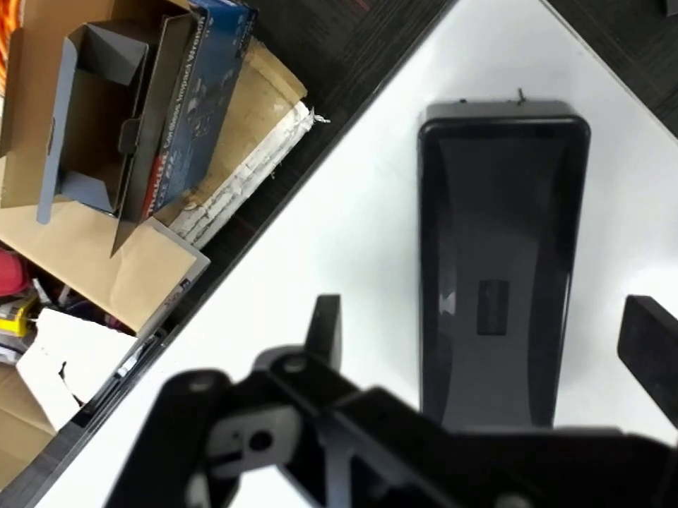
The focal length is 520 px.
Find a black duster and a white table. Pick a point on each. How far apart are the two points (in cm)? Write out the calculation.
Black duster: at (498, 233), depth: about 15.8 cm
White table: at (356, 233), depth: about 18.7 cm
Gap across the image: about 4.5 cm
Depth gap = 18.7 - 15.8 = 2.9 cm
Total distance = sqrt(gap across the image^2 + depth gap^2) = sqrt(4.5^2 + 2.9^2) = 5.4 cm
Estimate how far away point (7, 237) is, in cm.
82.0
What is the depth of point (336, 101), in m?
1.11
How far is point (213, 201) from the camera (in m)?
1.16
